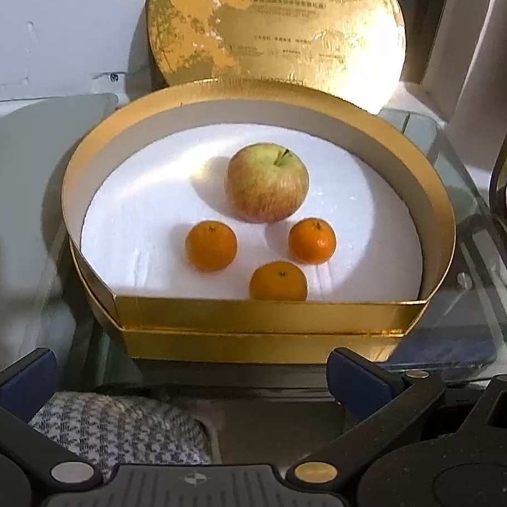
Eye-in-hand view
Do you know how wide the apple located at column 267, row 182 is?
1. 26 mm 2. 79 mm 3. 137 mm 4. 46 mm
2
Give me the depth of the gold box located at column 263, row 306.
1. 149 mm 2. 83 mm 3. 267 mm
3
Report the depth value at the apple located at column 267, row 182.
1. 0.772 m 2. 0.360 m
2
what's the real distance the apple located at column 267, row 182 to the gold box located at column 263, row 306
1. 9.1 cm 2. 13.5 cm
2
